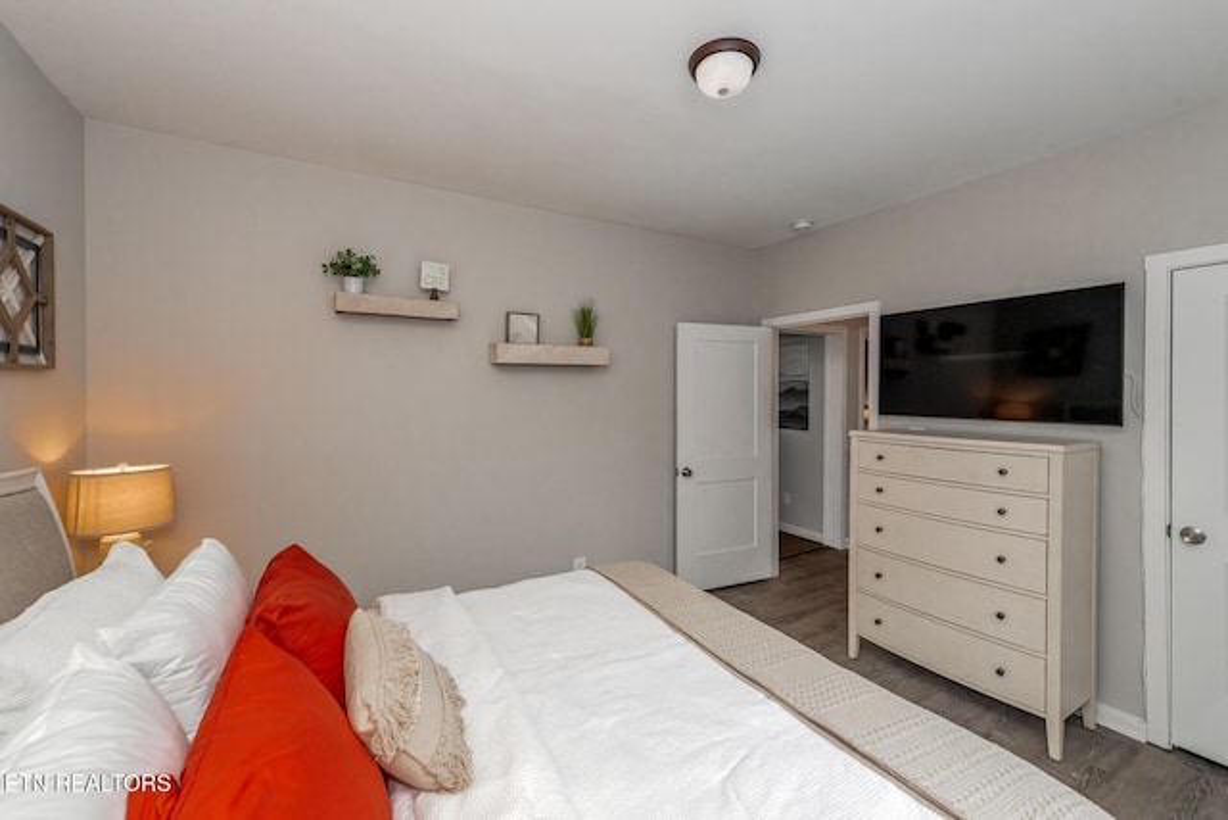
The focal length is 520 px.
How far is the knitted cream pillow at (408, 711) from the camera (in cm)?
106.4
